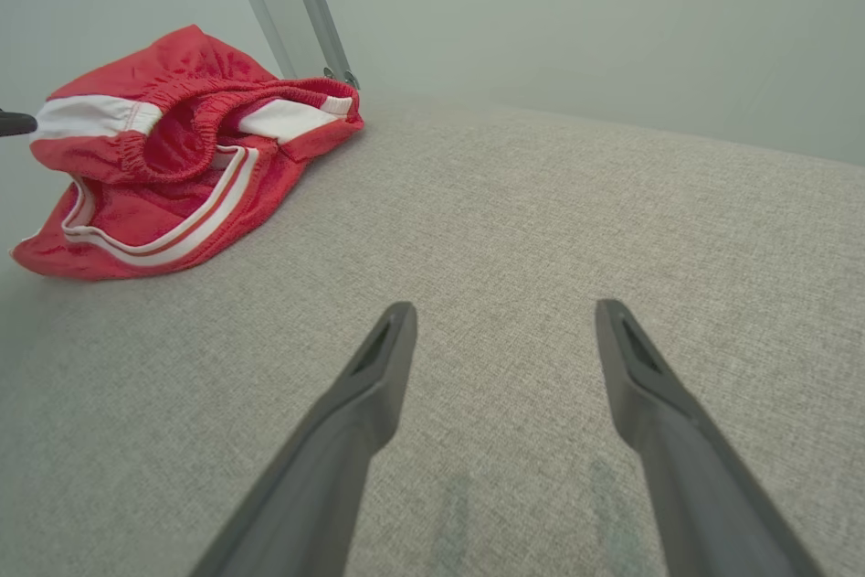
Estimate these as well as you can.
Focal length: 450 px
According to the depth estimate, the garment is 29.4 cm from the camera.
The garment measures 22.6 cm across.
